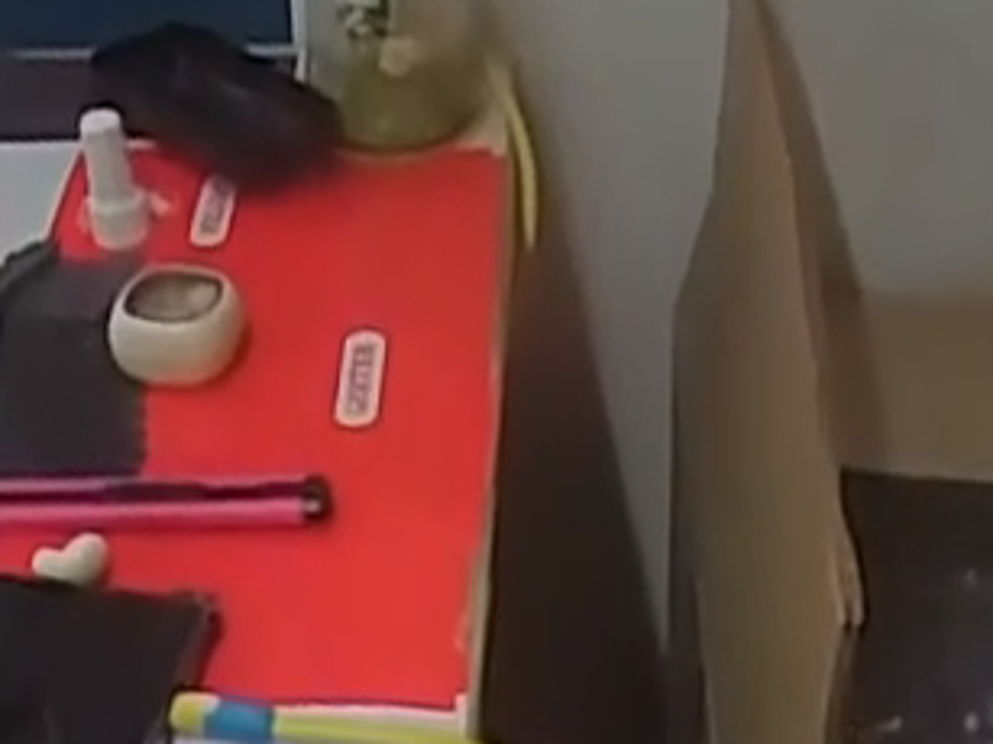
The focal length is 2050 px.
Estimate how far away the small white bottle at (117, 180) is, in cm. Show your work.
Opposite edges: (104, 107), (124, 251)
Actual span ~ 5.0 cm
Span in the image = sqrt((124 - 104)**2 + (251 - 107)**2) = 145 px
Distance from the camera = focal length * actual span / span in the image = 2050 * 5.0 / 145 = 70.7 cm
